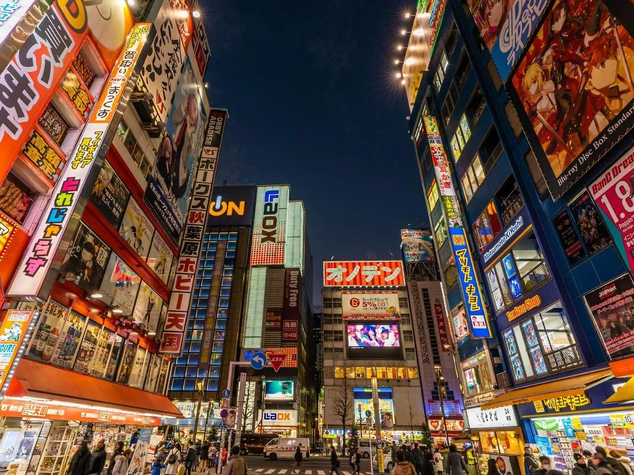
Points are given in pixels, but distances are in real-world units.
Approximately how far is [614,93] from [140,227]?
68.6 ft

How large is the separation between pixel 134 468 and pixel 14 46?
1461 cm

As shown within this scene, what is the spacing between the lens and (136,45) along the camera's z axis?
49.2 ft

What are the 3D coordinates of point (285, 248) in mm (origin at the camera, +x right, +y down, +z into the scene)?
(-7315, 2479, 74375)

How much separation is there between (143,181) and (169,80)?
694 centimetres

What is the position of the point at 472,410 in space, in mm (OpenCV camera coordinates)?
(10549, 11771, 22109)

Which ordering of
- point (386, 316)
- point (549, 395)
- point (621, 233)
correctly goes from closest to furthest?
1. point (621, 233)
2. point (549, 395)
3. point (386, 316)

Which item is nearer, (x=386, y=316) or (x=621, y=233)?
(x=621, y=233)

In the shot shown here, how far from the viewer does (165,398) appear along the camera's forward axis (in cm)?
2139

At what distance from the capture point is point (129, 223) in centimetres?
1639

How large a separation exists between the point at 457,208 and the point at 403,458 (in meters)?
17.1

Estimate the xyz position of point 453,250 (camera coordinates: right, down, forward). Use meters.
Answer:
(9.25, 0.88, 22.02)

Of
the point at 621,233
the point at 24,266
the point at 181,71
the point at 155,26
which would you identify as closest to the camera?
the point at 24,266

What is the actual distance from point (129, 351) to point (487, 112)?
24.9m

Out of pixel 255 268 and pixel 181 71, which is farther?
pixel 255 268

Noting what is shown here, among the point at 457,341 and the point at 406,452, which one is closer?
the point at 406,452

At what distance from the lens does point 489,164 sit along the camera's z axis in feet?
67.2

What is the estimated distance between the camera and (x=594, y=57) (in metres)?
11.4

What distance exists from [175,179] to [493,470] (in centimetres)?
2225

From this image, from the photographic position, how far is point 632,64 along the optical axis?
9.97 meters

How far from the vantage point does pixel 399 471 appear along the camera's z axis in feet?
24.0

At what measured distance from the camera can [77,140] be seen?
1191 centimetres

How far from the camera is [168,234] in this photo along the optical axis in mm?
21125
